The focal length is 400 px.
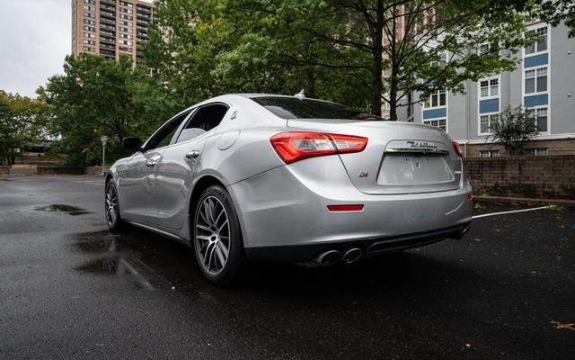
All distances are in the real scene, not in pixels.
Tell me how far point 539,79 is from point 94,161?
1790 inches

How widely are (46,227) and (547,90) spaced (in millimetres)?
33883

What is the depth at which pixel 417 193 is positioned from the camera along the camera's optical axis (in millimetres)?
2816

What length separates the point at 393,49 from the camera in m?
14.1

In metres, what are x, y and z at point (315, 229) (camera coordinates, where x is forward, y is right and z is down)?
(2.48, 0.18, 0.31)

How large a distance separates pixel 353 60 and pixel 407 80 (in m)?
2.45

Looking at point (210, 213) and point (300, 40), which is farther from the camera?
point (300, 40)

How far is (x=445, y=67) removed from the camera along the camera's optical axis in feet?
47.3

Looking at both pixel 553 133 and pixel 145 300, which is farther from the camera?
pixel 553 133

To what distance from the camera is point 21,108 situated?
5159cm

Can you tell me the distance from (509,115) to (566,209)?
903 inches

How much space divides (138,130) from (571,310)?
4440 centimetres

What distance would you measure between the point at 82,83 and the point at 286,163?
4814 centimetres

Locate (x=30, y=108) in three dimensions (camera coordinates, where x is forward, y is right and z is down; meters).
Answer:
(52.81, -34.21, -9.49)

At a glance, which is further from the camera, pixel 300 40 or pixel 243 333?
pixel 300 40

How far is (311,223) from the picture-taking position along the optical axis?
249cm

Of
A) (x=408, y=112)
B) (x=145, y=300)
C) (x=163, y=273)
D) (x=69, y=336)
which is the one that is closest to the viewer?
(x=69, y=336)

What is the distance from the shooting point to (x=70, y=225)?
6293 millimetres

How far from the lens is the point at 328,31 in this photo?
1291cm

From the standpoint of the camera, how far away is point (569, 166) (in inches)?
394

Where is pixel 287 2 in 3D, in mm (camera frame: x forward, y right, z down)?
(9828, 11, -4389)

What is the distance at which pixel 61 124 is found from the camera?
138 ft

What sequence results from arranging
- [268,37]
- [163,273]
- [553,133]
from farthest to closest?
[553,133]
[268,37]
[163,273]
